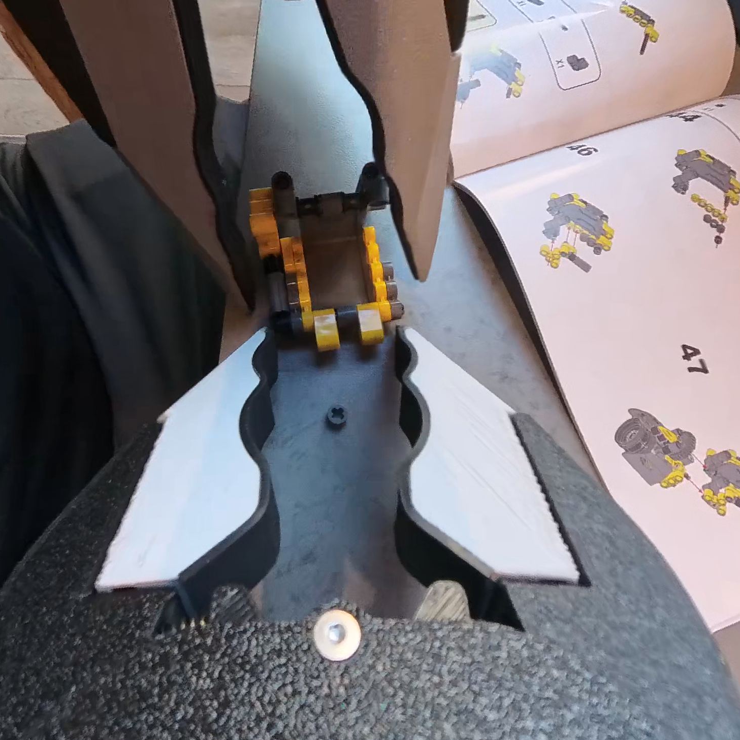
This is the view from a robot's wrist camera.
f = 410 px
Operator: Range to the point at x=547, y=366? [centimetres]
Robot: Maybe 15.9 cm.
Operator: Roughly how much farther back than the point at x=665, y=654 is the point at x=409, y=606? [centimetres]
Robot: Something like 7.8 cm.
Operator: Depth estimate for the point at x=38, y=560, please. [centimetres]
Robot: That's 6.0 cm.
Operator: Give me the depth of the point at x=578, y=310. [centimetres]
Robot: 15.5 cm or so.
